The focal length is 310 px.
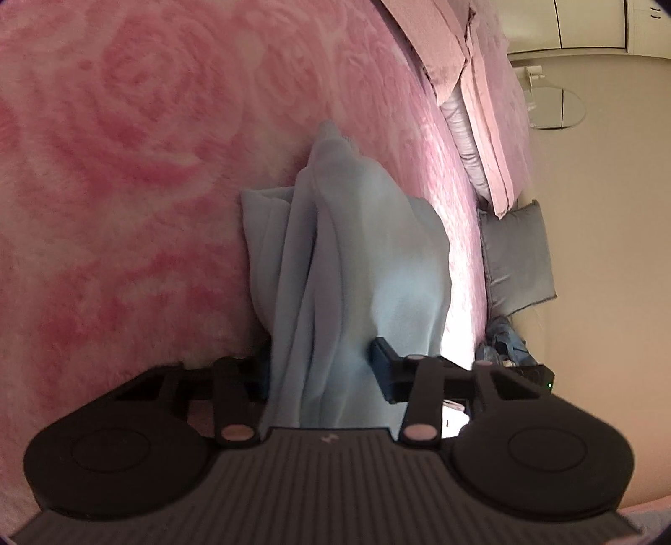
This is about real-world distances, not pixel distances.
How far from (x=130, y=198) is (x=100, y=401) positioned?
6.7 cm

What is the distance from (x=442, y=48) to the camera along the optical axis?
0.407 metres

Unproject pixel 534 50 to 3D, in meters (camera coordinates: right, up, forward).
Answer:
(1.464, 1.550, 1.467)

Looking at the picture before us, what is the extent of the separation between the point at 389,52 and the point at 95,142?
43.5 centimetres

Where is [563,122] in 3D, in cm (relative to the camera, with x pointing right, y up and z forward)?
(142.1, 87.9, 134.8)

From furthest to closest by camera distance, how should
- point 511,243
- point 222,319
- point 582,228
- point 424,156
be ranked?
point 582,228 > point 511,243 > point 424,156 > point 222,319

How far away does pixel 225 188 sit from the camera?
13.0 cm

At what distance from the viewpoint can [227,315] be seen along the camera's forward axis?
12.3 cm

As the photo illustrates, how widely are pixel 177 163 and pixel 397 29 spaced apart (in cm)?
49.8

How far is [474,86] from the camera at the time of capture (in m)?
0.538

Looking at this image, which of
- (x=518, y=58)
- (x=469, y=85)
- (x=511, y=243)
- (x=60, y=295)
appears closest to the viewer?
(x=60, y=295)

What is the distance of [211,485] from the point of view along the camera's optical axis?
1.72 inches

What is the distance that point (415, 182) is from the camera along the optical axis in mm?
405

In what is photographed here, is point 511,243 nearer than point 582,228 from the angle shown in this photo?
Yes

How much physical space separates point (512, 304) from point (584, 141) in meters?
1.177

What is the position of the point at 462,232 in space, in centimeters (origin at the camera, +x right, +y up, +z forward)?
(32.6, 8.6, 71.5)

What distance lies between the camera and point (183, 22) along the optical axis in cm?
10.6

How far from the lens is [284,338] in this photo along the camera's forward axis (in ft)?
0.373

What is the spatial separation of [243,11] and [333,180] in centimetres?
13.5

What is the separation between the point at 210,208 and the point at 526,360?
45.44 inches

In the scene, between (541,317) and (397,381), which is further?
(541,317)

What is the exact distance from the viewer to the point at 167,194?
0.104 m

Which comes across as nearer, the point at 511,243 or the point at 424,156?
the point at 424,156
